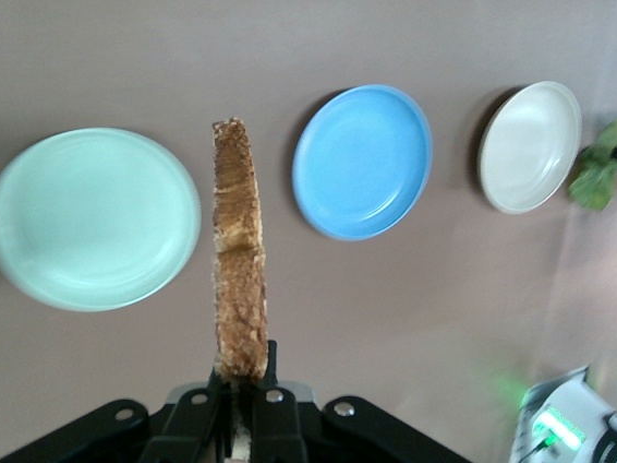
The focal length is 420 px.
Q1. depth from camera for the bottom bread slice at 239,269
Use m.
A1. Estimated at 0.127 metres.

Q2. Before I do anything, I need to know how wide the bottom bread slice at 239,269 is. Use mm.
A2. Close to 14 millimetres.

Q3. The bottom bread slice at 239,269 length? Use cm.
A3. Estimated 3.8 centimetres.

